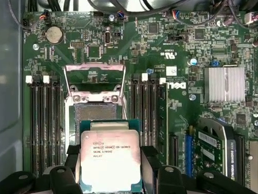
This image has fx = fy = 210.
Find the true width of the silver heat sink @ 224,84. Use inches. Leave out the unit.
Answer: 1.8
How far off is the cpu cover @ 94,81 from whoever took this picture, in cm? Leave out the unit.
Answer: 25.8
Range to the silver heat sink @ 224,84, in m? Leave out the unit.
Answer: 0.247
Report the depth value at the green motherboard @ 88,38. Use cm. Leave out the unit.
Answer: 25.9
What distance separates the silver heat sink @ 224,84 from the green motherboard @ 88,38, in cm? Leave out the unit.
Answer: 17.4
